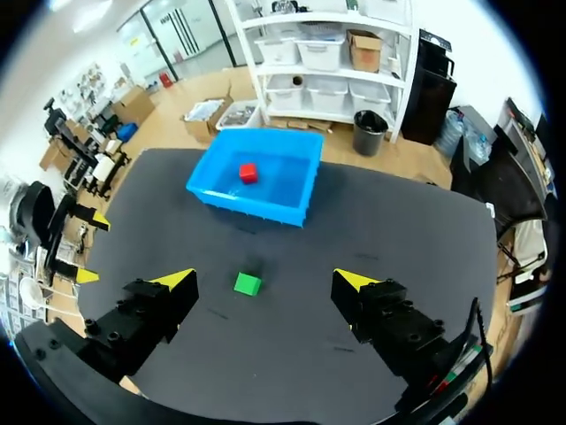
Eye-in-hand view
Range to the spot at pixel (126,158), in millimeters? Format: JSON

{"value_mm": 1700}

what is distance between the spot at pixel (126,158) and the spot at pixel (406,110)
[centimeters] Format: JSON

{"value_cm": 290.1}

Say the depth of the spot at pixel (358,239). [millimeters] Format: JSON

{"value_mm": 290}

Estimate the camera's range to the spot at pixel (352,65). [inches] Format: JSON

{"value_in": 35.3}

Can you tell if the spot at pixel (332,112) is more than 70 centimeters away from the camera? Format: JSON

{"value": true}

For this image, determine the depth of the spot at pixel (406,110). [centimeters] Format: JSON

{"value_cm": 104.3}

